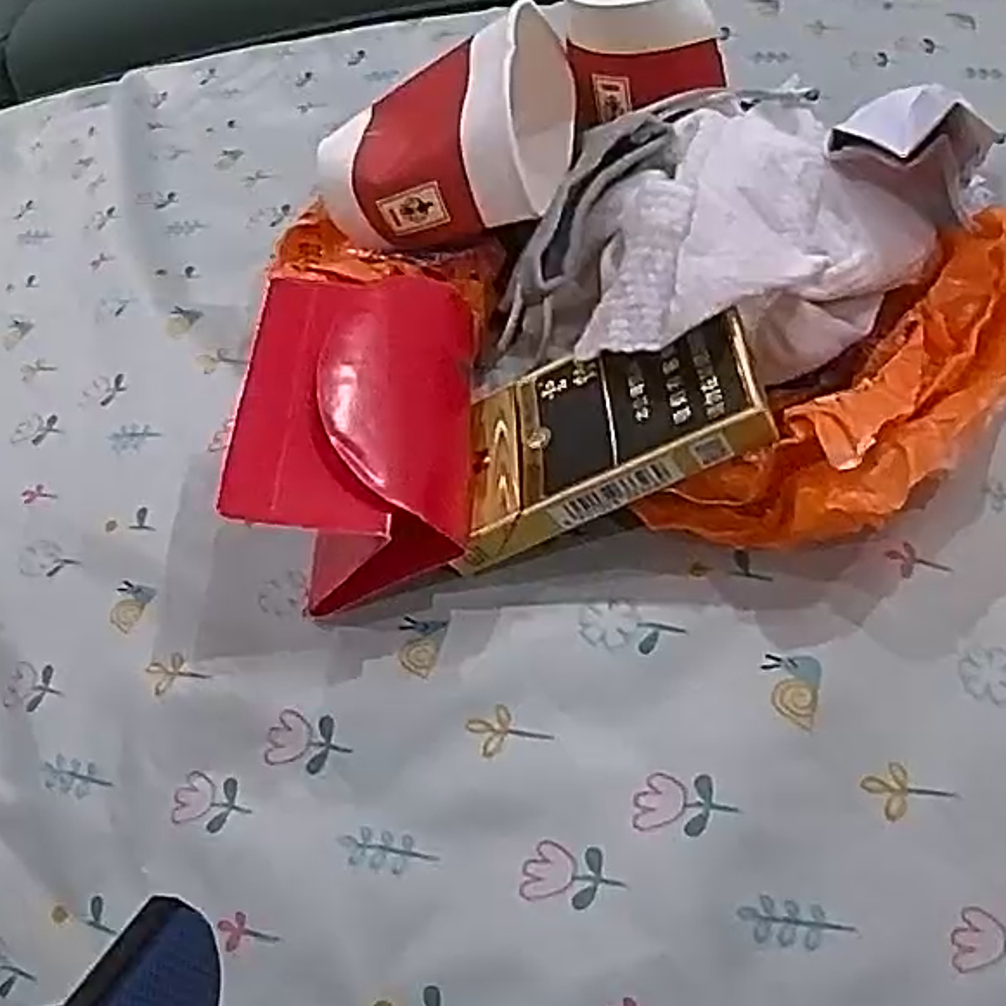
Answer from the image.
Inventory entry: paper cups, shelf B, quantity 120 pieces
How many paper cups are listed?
120 pieces
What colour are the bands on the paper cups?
The bands on the paper cups are red.
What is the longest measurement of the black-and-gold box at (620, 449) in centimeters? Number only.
8.3
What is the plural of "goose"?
Geese
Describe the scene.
A small pile of litter sits on a pale surface printed with flowers, leaves and snails. It includes paper cups, a shiny red folded packet, a black and gold box, crumpled white tissue and orange wrapping. A dark blue object pokes in at the bottom left corner.
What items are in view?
There are two paper cups, a red folded packet, a black and gold box, crumpled white tissue, orange wrapping and a patterned cloth.
